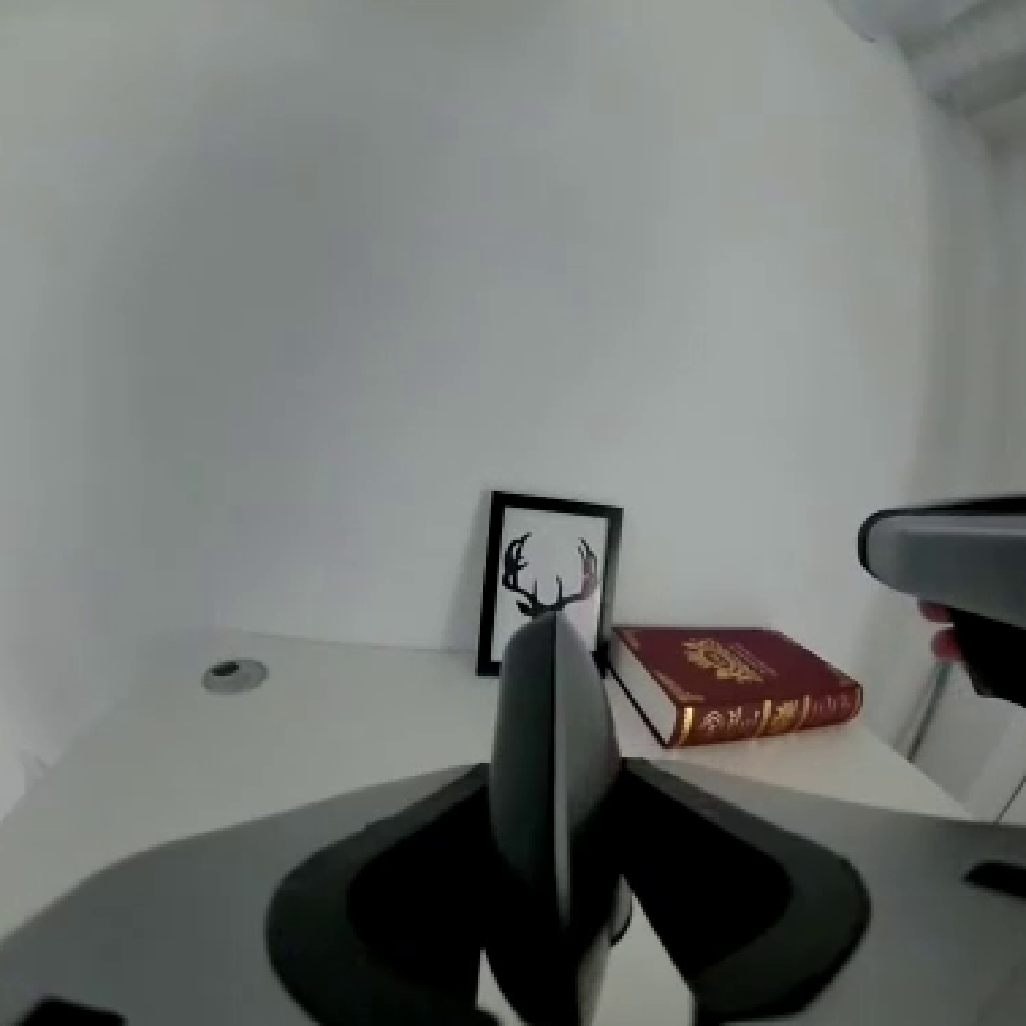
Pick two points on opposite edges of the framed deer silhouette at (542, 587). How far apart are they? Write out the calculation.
Actual size ≈ 14.9 cm
Edges: (483, 582), (613, 594)
Apparent size = √((613 - 483)² + (594 - 582)²) = 131 px
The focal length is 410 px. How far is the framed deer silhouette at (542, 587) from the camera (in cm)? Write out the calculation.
Depth = focal length × actual size / apparent size = 410 × 14.9 / 131 = 46.6 cm
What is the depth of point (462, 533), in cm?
44.8
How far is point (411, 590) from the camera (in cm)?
45.4
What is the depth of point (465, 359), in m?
0.400
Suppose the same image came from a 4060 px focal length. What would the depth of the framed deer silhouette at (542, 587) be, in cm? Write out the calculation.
Depth = focal length × actual size / apparent size = 4060 × 14.9 / 131 = 461.8 cm
